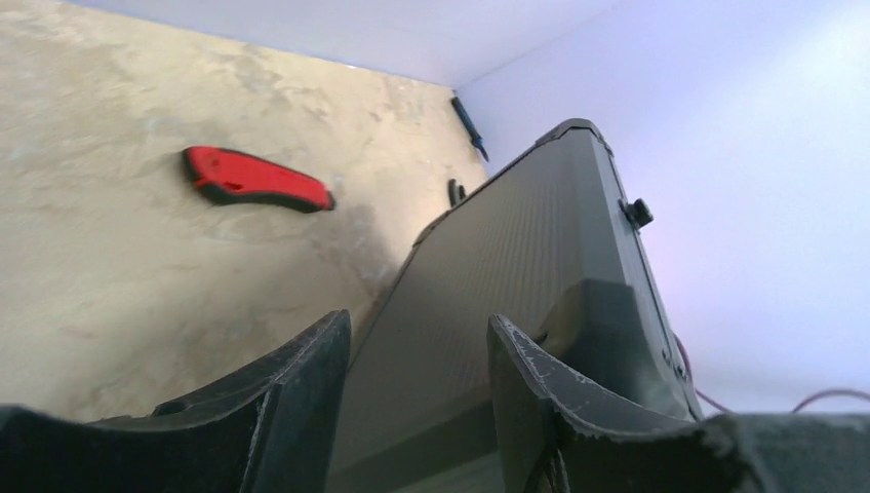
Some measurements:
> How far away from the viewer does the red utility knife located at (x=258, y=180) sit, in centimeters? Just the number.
33.2
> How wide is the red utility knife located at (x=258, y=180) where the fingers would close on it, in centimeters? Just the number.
3.4
